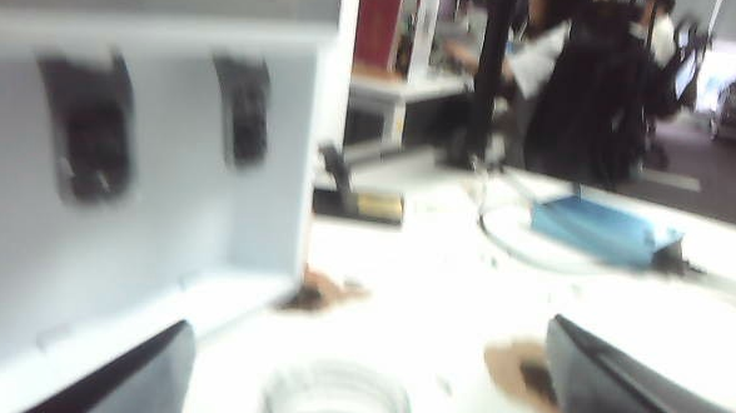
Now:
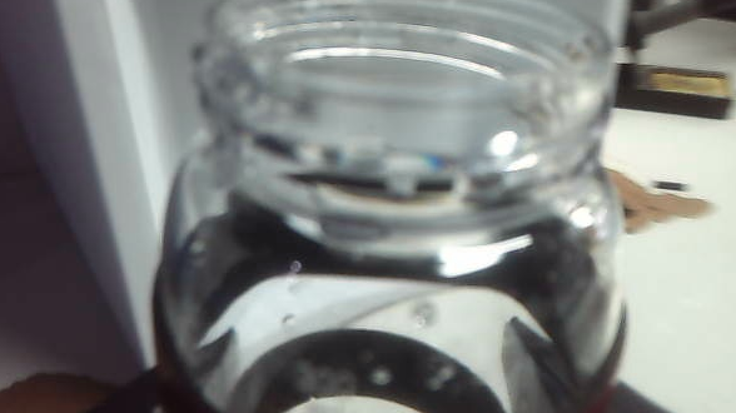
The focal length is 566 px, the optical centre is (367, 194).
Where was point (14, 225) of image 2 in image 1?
out of view
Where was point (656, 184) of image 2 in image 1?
[346, 285]
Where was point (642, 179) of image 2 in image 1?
[339, 282]
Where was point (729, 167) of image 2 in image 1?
[390, 267]
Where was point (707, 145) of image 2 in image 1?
[381, 252]
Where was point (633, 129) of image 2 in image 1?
[337, 242]
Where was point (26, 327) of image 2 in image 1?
out of view
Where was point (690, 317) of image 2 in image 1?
[350, 370]
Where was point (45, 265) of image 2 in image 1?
out of view
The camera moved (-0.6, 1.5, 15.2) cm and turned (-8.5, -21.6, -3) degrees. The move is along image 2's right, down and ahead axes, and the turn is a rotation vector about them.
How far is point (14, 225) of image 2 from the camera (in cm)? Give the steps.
Same point in image 1: out of view, so can't triangulate
Depth ≈ 37.8 cm
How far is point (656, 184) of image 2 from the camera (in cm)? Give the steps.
Same point in image 1: (346, 285)
Lens distortion: small
Without the rotation = (346, 285) rotated by (8.5, 21.6, 3) degrees = (563, 207)
Shift in x = 563 - 656 = -93 px
Pixels from centre = 563 - 367 = 196 px
Depth = (focal length · move right - pixels from centre · move ahead) / shift = (566 · (-0.6) - 196 · 15.2) / (-93) = (-339.6 - 2979.2) / (-93) = -3318.8 / (-93) = 35.7 cm
